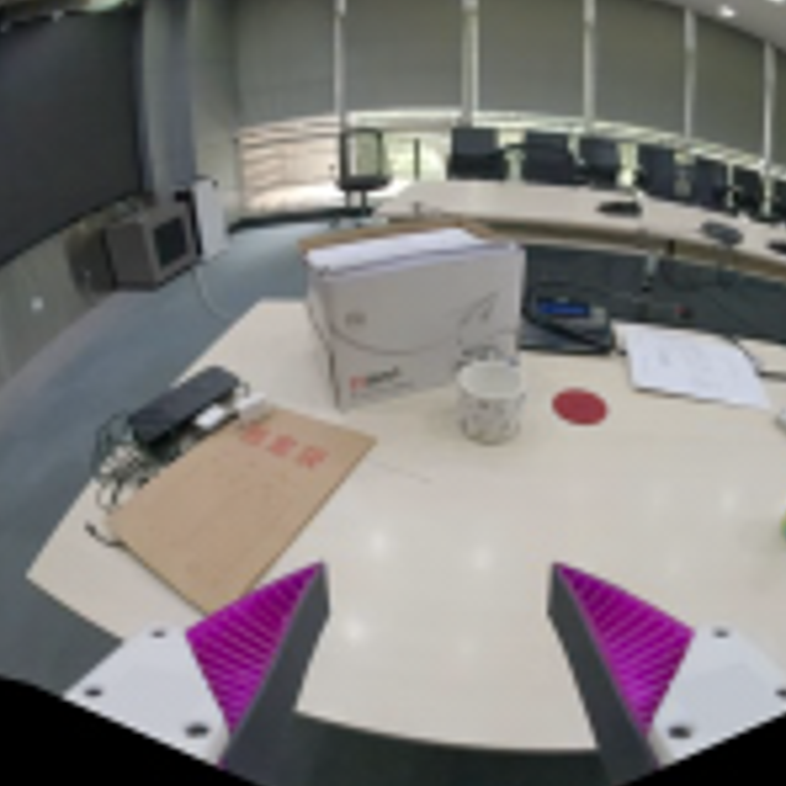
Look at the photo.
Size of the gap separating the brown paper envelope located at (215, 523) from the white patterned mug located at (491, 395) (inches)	5.0
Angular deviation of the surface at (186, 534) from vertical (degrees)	87
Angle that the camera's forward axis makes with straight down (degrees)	56
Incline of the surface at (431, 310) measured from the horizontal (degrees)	90
